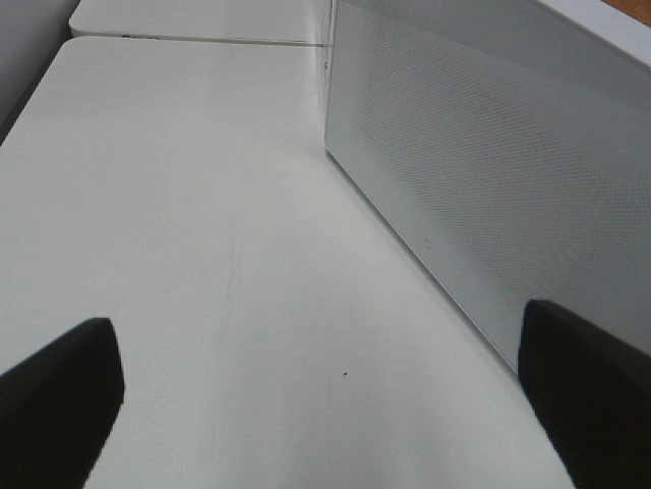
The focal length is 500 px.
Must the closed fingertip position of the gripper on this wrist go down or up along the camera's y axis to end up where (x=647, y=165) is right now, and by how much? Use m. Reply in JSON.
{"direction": "up", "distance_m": 0.056}

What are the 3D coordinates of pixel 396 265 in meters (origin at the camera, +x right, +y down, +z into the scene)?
(0.060, 0.036, 0.415)

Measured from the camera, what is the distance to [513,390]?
0.347 meters

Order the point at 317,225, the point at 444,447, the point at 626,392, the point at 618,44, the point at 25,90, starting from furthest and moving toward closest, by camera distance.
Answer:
the point at 25,90
the point at 317,225
the point at 444,447
the point at 618,44
the point at 626,392

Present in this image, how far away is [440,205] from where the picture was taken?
364mm

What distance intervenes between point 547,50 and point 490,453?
24.0 centimetres

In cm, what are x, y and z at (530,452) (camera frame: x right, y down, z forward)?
(13.1, 14.6, 32.0)

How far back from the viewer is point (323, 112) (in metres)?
0.555

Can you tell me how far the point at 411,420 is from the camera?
33.1 centimetres

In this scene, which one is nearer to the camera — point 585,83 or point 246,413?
point 585,83

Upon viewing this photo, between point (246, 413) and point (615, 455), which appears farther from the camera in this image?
point (246, 413)

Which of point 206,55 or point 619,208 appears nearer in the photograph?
point 619,208

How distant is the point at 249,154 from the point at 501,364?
301 millimetres

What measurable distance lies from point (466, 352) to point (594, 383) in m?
0.284

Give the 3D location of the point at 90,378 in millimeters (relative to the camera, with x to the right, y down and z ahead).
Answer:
(-49, 33, 106)

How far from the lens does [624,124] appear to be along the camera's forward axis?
219 millimetres

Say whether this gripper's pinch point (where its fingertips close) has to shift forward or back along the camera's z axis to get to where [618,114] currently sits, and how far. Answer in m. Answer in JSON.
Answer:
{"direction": "forward", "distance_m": 0.099}

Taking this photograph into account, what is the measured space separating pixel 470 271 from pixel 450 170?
77 millimetres

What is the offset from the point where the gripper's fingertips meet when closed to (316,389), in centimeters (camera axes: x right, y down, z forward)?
(-0.5, 8.2, 22.3)

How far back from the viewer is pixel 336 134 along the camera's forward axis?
1.555 feet

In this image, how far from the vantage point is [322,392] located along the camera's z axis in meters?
0.343

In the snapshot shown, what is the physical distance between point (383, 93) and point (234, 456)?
274 millimetres

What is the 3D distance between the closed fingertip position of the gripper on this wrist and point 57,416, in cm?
5.6

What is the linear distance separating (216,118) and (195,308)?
0.784ft

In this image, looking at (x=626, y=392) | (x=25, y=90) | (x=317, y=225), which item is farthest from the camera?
(x=25, y=90)

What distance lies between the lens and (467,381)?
0.351m

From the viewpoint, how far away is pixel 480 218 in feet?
1.078
